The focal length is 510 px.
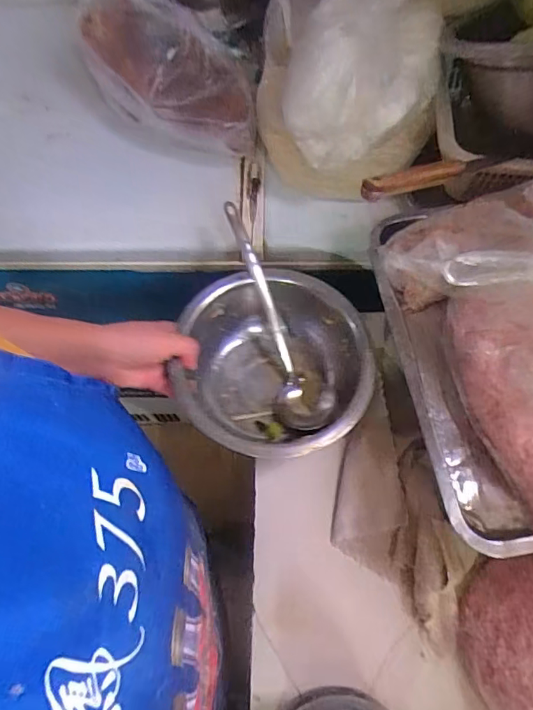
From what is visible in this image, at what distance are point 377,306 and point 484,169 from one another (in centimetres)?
20.6

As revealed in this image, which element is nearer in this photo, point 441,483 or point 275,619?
point 441,483

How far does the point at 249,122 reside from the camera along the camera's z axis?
2.101ft

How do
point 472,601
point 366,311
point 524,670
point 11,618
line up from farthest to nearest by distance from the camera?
point 366,311 > point 472,601 > point 524,670 > point 11,618

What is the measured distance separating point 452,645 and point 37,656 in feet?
1.51

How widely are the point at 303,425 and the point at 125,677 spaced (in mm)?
380

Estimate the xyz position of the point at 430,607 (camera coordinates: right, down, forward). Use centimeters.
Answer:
(16.4, 25.4, 51.2)

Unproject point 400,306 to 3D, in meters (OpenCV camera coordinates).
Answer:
(0.157, -0.056, 0.595)

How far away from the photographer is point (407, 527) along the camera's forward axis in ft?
1.87

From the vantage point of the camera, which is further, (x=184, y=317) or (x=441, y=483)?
(x=184, y=317)

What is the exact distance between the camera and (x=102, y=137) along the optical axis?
0.79 meters

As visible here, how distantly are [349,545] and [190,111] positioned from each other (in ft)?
1.87

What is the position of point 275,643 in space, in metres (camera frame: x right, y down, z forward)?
(0.009, 0.302, 0.533)

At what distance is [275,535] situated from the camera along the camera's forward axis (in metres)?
0.57

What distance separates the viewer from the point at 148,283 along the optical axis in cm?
75.4

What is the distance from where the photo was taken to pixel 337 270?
27.25 inches

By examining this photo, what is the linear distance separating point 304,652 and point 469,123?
2.387 feet

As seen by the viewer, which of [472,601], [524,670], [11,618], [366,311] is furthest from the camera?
[366,311]

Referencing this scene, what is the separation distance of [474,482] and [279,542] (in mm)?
218

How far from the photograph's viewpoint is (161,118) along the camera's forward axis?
685 millimetres

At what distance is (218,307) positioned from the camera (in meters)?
0.62

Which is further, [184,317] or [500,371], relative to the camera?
[184,317]

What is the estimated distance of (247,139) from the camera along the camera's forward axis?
66.0 centimetres
